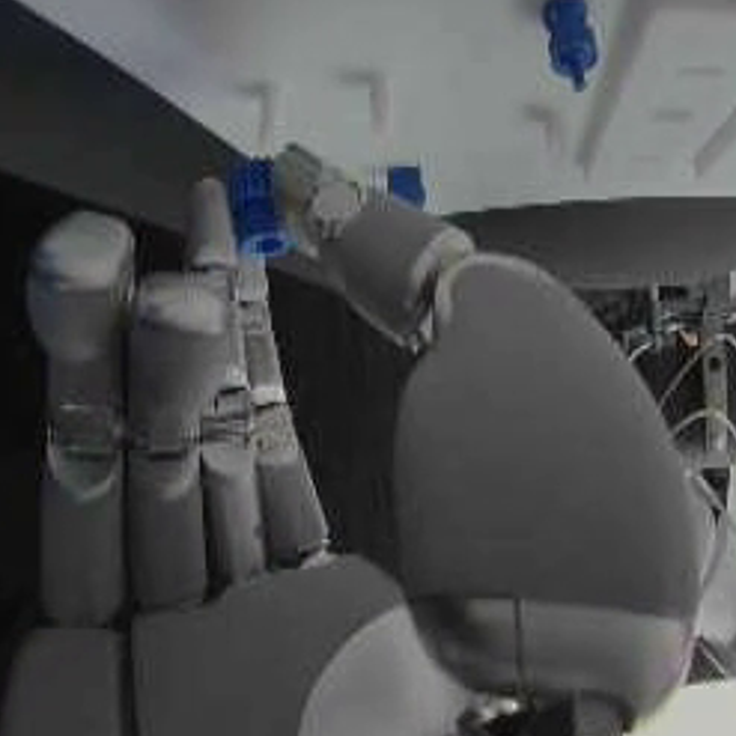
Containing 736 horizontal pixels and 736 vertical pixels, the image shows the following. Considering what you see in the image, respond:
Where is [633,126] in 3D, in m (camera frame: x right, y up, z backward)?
(0.114, 0.078, -0.137)

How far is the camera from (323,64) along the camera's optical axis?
0.389 ft

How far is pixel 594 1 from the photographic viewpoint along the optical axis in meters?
0.09

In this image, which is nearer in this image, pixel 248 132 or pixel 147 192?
pixel 248 132

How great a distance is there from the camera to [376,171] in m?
0.20

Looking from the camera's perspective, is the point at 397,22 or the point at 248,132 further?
the point at 248,132

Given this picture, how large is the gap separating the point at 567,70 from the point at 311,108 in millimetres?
95

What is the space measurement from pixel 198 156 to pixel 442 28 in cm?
13.8

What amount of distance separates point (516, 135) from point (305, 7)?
110 mm

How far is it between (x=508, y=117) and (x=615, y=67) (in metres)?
0.05

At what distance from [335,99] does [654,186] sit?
193mm

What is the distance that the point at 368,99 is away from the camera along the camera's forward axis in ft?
0.46

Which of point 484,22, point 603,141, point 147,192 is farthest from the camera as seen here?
point 147,192

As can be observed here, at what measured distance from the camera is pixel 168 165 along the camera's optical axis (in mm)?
192

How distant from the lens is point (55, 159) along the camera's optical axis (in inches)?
6.44

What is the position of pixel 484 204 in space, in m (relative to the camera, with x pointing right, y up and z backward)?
(0.076, 0.084, -0.247)

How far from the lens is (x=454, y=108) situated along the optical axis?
5.75 inches

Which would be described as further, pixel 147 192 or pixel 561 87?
pixel 147 192

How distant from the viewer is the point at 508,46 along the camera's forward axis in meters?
0.11

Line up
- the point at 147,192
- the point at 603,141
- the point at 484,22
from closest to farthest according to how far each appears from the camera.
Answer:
the point at 484,22 < the point at 603,141 < the point at 147,192

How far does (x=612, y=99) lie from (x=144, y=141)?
207 mm

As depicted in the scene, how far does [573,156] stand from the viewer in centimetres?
17.7

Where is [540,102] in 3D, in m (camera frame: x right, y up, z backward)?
(0.070, 0.082, -0.138)
